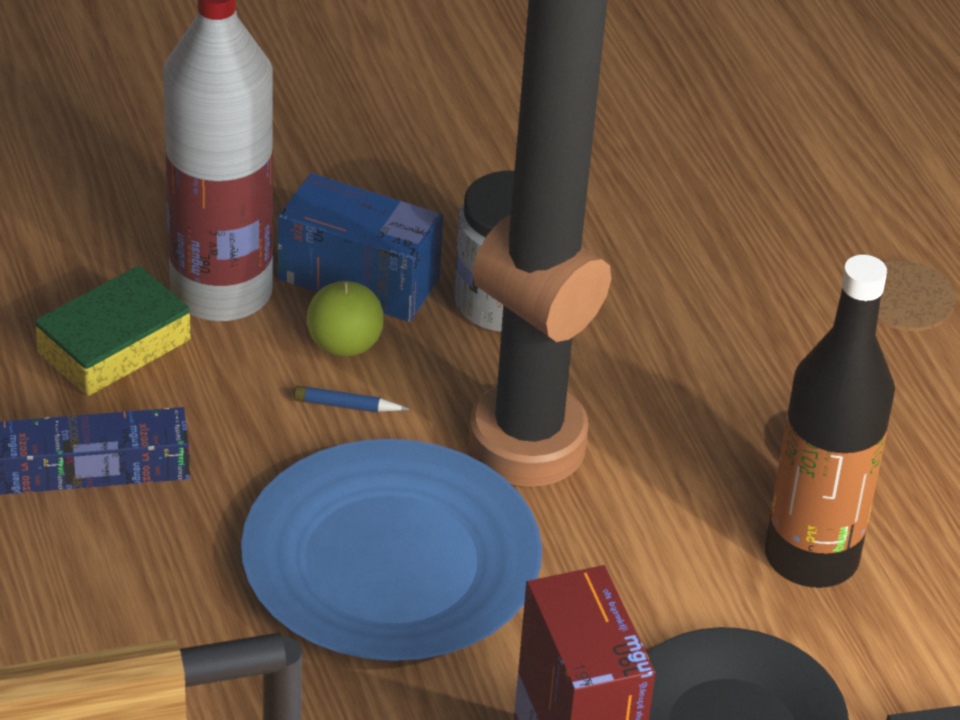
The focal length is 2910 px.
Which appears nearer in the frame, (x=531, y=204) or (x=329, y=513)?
(x=531, y=204)

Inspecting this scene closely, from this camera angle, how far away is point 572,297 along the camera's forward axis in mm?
2214

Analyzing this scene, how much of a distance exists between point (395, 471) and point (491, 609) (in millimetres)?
165

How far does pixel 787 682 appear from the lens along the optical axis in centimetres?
219.3

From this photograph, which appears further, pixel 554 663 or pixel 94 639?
pixel 94 639

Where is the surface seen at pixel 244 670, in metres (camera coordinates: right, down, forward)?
(-0.136, 0.179, 1.677)

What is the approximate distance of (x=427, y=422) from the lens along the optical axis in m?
2.39

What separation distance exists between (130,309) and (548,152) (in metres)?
0.46

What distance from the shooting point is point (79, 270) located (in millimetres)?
2502

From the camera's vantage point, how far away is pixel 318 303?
241.2 cm

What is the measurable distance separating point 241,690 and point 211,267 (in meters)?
0.41

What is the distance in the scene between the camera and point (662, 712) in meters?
2.17

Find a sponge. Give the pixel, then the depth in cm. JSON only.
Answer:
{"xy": [113, 330], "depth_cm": 239.6}

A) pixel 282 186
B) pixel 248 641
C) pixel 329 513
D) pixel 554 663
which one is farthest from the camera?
pixel 282 186

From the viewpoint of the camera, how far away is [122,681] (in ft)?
5.43

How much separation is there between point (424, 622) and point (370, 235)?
0.38 meters

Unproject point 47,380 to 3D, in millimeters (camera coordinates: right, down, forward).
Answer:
(-357, 17, 2403)

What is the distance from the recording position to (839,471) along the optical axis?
218.7 cm

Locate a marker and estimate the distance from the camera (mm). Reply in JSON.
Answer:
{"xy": [344, 400], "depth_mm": 2388}
